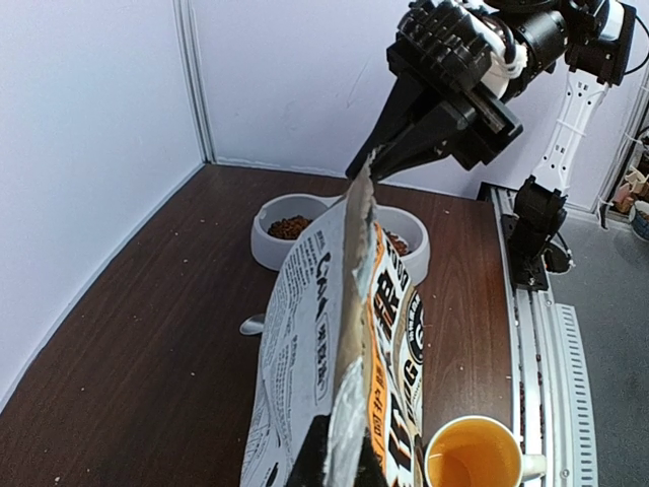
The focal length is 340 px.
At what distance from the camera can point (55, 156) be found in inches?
16.71

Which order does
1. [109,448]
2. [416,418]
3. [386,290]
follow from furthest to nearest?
[109,448] > [416,418] > [386,290]

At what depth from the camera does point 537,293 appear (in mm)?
500

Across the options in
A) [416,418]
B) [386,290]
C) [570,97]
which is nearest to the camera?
[386,290]

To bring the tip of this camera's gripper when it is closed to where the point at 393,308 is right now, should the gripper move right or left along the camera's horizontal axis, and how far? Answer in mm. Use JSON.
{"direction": "right", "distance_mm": 43}

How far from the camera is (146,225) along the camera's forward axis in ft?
2.12

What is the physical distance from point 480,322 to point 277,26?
691mm

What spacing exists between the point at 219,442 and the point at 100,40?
68.6 cm

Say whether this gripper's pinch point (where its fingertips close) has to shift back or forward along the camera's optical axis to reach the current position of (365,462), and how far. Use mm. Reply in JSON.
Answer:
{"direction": "back", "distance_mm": 27}

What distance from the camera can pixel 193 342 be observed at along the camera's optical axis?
1.456 feet

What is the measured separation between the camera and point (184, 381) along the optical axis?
1.305ft

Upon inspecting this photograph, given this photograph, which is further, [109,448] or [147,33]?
[147,33]

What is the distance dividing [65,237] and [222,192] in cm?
35.6

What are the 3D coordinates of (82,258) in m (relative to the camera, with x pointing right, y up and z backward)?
(-0.468, -0.008, -0.520)

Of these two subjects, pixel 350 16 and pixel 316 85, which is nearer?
pixel 350 16

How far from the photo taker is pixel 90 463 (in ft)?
0.98

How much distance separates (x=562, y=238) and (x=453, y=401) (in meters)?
0.43

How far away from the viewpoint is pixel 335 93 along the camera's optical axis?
0.69 metres

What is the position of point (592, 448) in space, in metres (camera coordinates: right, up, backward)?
(0.334, -0.251, -0.302)

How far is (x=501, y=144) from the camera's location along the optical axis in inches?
7.89

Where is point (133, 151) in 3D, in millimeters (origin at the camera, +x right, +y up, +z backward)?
(-416, 212, -606)

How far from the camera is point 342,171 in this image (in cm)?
81.8

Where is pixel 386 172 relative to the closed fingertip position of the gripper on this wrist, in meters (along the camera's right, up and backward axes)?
(0.033, 0.105, -0.121)

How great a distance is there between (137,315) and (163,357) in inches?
4.06

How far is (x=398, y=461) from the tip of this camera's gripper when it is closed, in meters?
0.08

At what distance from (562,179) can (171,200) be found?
0.77 m

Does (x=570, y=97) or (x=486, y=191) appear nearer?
(x=570, y=97)
